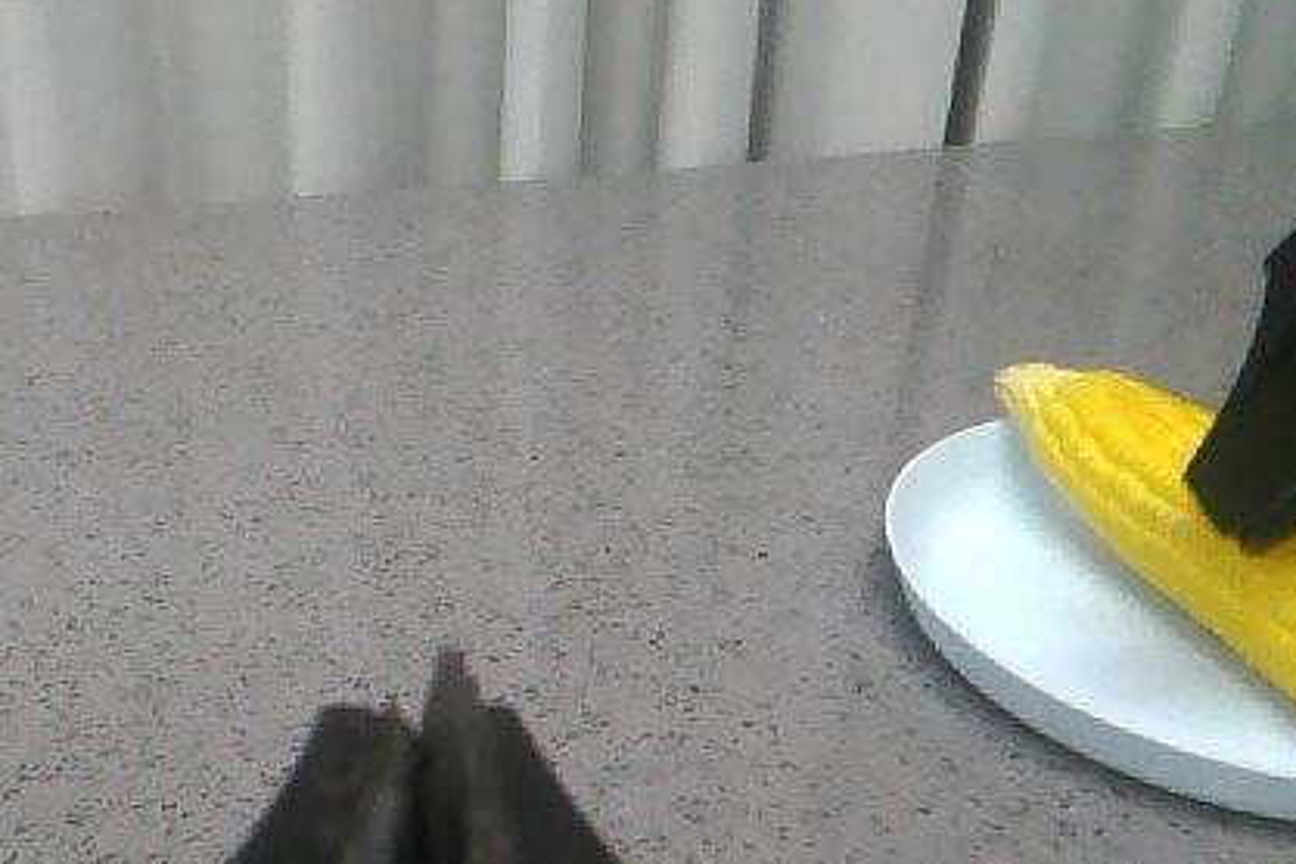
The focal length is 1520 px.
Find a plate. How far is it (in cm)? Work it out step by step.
Location: (1027, 601)
Opposite edges: (901, 477), (1291, 819)
Size in the image = √((1291 - 901)² + (819 - 477)²) = 519 px
Real size ≈ 14.2 cm
Distance from the camera = focal length · real size / size in the image = 1520 · 14.2 / 519 = 41.6 cm
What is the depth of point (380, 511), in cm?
47.5
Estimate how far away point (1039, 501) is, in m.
0.47
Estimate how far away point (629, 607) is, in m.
0.43
